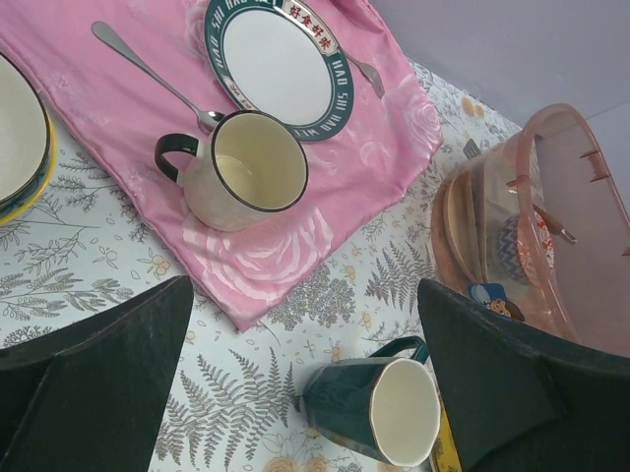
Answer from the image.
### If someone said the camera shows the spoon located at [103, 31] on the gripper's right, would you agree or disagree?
disagree

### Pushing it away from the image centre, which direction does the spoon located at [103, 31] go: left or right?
left

